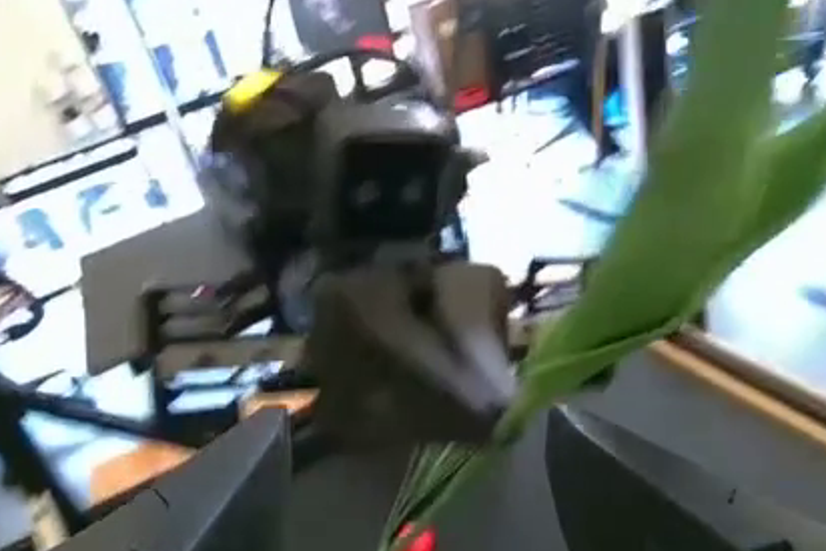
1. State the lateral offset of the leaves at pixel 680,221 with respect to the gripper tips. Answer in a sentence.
Measured sideways from the fingers, the position of the leaves at pixel 680,221 is 3.5 cm to the right.
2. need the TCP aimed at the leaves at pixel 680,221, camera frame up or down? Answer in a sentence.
In the wrist camera frame, the gripper points at the leaves at pixel 680,221 by going up.
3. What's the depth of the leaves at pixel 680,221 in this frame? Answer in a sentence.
The z-distance from the camera to the leaves at pixel 680,221 is 9.7 cm.
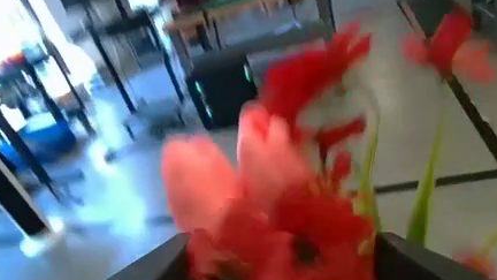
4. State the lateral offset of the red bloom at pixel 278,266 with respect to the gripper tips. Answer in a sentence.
Measured sideways from the fingers, the position of the red bloom at pixel 278,266 is 0.5 cm to the left.
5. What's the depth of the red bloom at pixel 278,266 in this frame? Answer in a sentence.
The z-distance from the camera to the red bloom at pixel 278,266 is 9.2 cm.
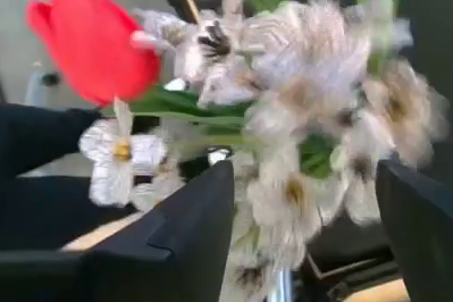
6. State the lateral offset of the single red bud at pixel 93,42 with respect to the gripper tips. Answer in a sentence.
Measured sideways from the fingers, the position of the single red bud at pixel 93,42 is 7.5 cm to the left.
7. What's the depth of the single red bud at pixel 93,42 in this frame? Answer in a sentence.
The z-distance from the camera to the single red bud at pixel 93,42 is 12.9 cm.
